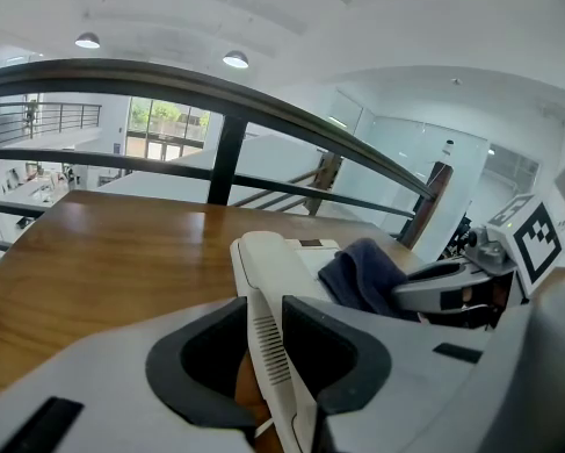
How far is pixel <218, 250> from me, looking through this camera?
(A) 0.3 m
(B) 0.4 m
(A) 0.3 m
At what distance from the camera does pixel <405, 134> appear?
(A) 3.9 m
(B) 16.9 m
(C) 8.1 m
(A) 3.9 m
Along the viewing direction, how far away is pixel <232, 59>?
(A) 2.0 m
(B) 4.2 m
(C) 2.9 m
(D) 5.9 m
(C) 2.9 m
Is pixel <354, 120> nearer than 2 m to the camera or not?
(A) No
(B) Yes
(A) No
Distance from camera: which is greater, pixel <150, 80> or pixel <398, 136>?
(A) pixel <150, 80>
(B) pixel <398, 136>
(B) pixel <398, 136>
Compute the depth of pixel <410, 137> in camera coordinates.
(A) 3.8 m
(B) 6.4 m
(A) 3.8 m
